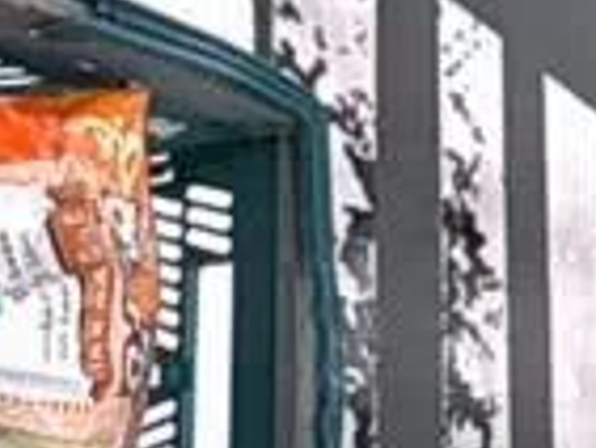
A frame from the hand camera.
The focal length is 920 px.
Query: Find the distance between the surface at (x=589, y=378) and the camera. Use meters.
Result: 3.24
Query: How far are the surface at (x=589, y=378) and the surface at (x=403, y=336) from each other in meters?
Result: 1.27
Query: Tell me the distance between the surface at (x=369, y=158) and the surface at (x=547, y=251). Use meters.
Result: 1.07
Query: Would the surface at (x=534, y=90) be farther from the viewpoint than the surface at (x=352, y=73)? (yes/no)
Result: yes
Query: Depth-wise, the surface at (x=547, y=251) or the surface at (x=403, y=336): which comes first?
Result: surface at (x=403, y=336)
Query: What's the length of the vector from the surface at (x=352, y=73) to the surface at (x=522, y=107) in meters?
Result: 0.98
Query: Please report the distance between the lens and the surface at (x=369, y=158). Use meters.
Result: 2.22
